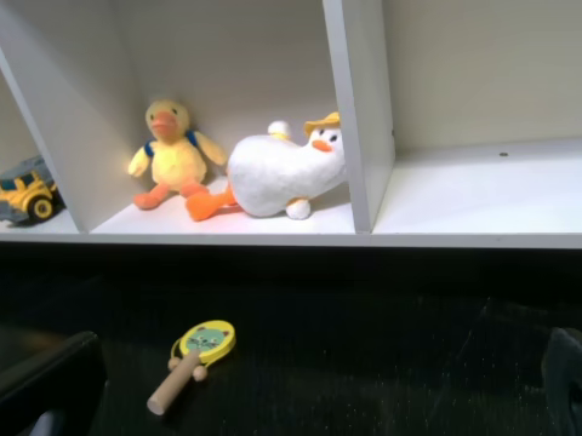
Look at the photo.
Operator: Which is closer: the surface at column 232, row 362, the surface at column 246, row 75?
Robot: The surface at column 232, row 362
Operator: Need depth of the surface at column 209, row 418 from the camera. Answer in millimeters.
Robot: 292 millimetres
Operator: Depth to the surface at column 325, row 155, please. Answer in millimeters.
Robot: 337 millimetres
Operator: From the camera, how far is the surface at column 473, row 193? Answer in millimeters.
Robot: 346 millimetres
